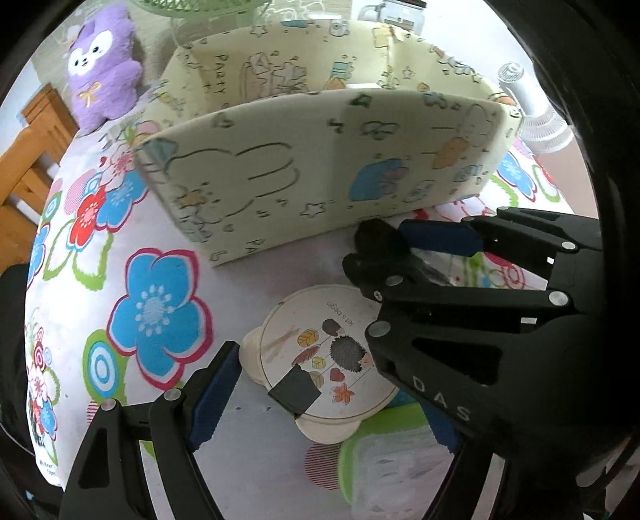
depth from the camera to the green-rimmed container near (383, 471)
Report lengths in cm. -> Estimated at 8.8 cm.
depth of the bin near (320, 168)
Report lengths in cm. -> Estimated at 9.1 cm.
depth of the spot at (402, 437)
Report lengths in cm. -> Estimated at 9.9 cm.
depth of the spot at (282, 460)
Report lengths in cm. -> Estimated at 10.8 cm.
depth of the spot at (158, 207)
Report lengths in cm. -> Estimated at 15.4 cm.
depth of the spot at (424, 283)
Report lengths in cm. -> Estimated at 8.7 cm.
